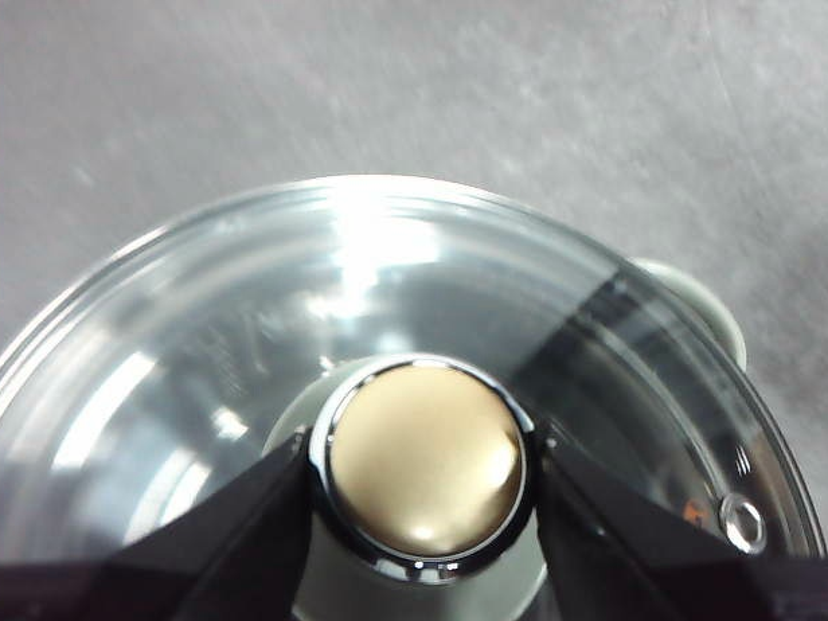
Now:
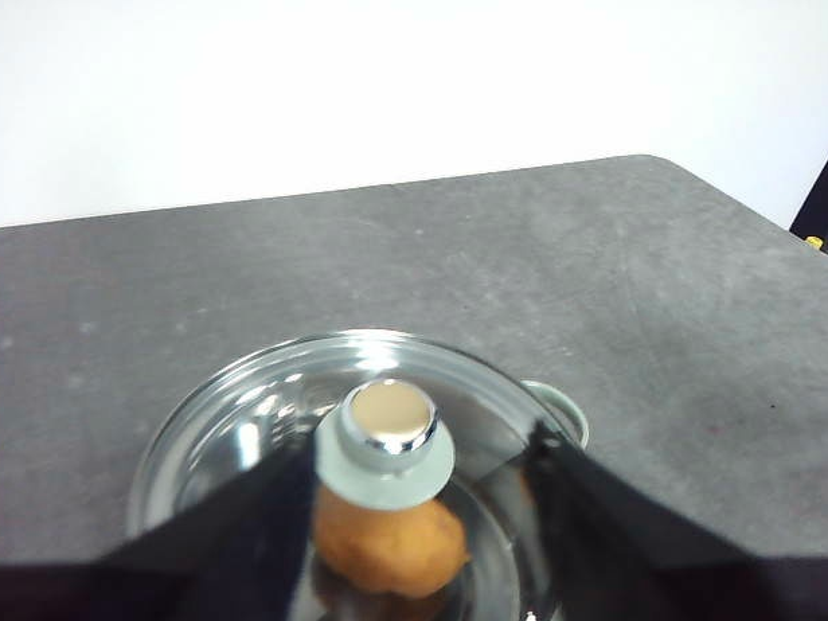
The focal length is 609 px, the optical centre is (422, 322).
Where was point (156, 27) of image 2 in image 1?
out of view
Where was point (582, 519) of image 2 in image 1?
on the gripper
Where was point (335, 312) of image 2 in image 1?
[306, 132]
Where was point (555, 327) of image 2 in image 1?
[621, 132]
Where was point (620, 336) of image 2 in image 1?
[711, 140]
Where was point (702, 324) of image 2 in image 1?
[817, 113]
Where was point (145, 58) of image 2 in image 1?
out of view
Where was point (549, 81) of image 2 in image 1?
out of view
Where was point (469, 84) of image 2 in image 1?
out of view
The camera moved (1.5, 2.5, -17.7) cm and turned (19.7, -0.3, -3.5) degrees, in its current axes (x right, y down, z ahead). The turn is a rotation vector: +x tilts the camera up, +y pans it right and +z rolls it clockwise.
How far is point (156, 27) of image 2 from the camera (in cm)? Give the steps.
Same point in image 1: out of view, so can't triangulate
Depth by eye: about 62.8 cm
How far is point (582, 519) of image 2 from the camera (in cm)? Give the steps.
Same point in image 1: it moves with the camera, so can't triangulate
Depth by eye: about 9.1 cm
